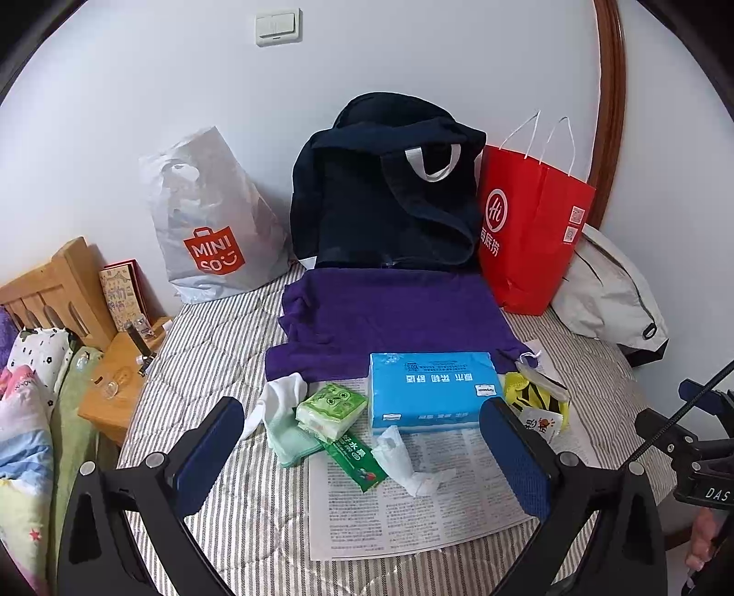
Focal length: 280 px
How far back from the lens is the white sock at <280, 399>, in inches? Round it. I'd say 12 in.
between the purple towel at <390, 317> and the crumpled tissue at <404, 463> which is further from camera The purple towel.
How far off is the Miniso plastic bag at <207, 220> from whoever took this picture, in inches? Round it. 14 in, roughly.
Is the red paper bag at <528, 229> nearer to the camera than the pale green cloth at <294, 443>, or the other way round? The closer one is the pale green cloth.
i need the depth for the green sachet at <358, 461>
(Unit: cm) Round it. I'd say 28 cm.
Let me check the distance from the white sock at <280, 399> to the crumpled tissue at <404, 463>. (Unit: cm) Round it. It comes to 15 cm.
